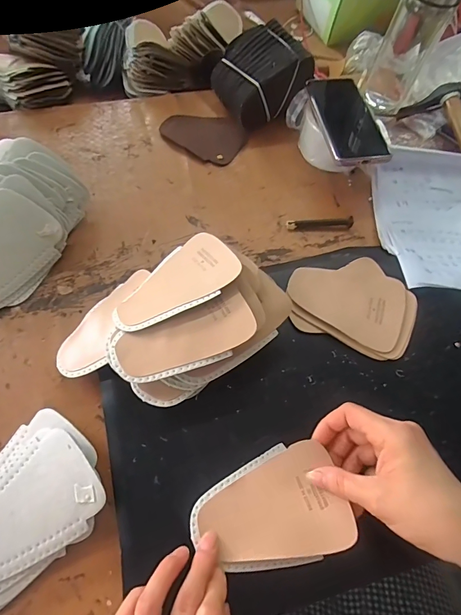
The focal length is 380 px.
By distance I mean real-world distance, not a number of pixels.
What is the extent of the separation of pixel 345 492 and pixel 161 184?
0.431 meters

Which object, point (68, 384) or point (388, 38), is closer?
point (68, 384)

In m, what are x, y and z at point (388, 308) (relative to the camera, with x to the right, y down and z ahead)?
(0.172, 0.002, 0.410)

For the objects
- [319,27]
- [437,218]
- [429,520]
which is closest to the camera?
[429,520]

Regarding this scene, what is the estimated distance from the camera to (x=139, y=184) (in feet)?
1.719

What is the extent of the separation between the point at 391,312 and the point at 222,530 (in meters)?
0.271

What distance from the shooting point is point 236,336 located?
34.0cm

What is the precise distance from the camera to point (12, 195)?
0.417 meters

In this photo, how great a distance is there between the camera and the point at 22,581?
0.306m

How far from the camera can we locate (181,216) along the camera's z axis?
50.0 cm

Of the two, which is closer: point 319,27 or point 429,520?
point 429,520

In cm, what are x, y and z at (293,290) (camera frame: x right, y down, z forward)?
(6.9, -1.8, 41.4)

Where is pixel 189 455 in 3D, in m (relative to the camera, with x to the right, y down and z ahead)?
(-0.037, 0.134, 0.343)

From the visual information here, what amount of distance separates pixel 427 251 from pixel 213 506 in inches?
15.03

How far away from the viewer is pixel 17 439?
0.357 m

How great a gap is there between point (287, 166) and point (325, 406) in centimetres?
35.4

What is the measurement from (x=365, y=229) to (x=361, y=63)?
1.262 feet

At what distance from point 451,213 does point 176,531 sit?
50.5 centimetres

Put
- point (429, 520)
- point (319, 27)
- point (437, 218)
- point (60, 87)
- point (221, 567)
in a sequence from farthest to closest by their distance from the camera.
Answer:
1. point (319, 27)
2. point (60, 87)
3. point (437, 218)
4. point (221, 567)
5. point (429, 520)

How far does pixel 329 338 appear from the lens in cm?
40.1

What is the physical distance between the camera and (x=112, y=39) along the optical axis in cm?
61.4

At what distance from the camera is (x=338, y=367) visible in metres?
0.387

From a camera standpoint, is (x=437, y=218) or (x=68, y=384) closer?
(x=68, y=384)
